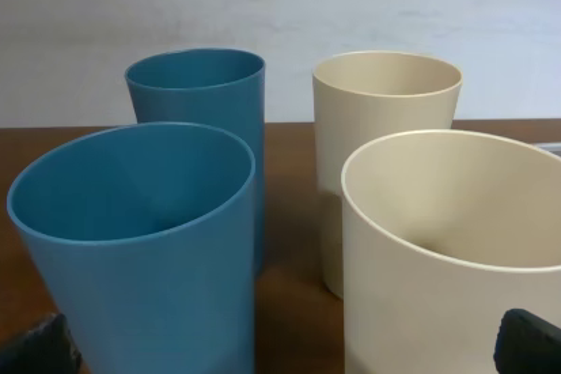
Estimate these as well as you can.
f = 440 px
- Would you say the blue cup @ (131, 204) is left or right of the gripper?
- left
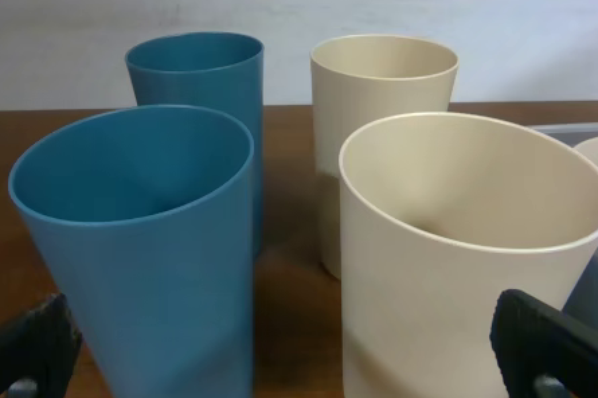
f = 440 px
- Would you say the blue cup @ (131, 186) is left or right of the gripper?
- left
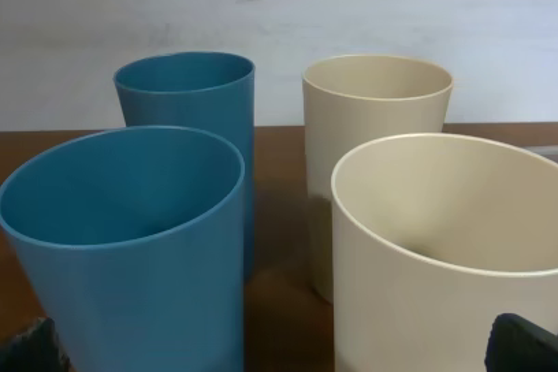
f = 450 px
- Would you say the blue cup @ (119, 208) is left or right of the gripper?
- left
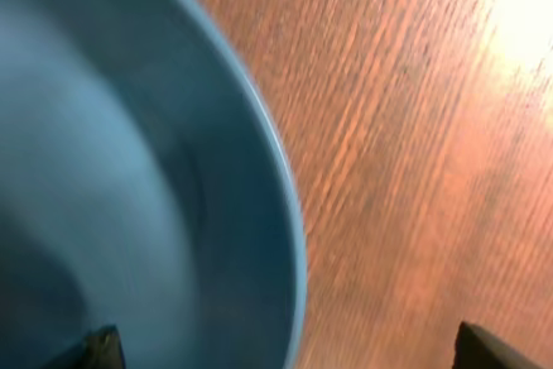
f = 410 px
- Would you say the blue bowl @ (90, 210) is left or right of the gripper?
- left
